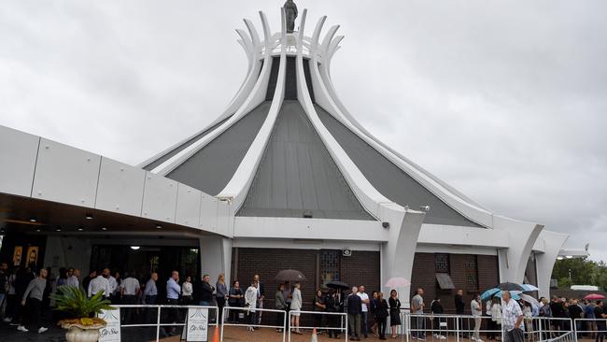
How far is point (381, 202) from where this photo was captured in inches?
631

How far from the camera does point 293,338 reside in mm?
11766

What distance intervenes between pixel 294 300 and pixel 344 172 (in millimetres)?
7105

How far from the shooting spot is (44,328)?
411 inches

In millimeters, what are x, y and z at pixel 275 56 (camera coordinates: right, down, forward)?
(-1535, -6375, 26469)

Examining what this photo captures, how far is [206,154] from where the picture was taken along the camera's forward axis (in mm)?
20922

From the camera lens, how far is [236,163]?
19.2 m

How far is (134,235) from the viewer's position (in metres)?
15.4

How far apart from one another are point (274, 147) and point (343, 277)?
749 cm

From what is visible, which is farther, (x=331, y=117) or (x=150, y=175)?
(x=331, y=117)

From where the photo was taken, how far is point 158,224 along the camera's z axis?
12.1 metres

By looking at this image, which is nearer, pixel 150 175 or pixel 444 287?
pixel 150 175

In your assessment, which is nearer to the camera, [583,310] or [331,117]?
[583,310]

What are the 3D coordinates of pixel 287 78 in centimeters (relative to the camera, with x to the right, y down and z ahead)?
(-91, -516, 2638)

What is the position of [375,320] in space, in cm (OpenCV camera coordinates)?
(206, 423, 1350)

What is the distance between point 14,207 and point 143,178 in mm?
2569

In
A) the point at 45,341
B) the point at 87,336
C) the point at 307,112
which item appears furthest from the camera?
the point at 307,112

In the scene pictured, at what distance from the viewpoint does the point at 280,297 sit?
43.2 feet

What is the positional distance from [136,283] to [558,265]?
66.4 metres

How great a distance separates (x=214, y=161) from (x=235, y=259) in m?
5.96

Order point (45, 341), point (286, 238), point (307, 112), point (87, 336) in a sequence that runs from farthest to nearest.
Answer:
point (307, 112) > point (286, 238) > point (45, 341) > point (87, 336)

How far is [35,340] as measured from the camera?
9273 mm

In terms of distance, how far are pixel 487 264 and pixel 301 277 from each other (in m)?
8.04
